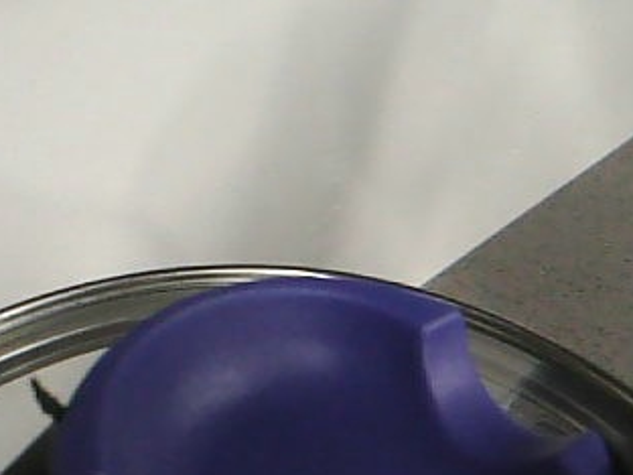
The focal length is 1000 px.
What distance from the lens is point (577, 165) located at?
0.660 metres

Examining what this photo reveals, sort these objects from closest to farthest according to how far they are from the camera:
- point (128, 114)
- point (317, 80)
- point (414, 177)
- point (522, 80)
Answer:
point (128, 114)
point (317, 80)
point (414, 177)
point (522, 80)

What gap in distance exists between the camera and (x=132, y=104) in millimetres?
339

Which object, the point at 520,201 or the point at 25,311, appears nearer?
the point at 25,311

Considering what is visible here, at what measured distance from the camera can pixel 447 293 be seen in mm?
549

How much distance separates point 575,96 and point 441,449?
1.728 feet

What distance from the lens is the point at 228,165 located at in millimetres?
391

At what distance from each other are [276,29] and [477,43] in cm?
15.3

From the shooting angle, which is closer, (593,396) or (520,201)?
(593,396)

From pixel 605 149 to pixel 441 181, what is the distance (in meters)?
0.208

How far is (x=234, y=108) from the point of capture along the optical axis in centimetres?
38.0

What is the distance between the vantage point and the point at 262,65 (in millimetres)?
382

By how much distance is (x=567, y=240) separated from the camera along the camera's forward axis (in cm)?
59.8

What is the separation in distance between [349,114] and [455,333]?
12.52 inches

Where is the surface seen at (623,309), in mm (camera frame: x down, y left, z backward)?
(39, -168, -545)

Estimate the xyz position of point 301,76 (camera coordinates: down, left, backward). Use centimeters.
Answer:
(-6.5, 0.6, -40.2)

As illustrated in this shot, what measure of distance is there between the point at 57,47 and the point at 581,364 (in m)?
0.189

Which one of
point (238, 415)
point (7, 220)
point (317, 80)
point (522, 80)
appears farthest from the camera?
point (522, 80)

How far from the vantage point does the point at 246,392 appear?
122 mm

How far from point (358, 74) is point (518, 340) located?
24.8 cm

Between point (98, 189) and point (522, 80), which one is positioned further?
point (522, 80)

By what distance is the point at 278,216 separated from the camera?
1.409 ft

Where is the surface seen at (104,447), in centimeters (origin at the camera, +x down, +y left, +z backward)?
(2.2, 2.2, -10.5)
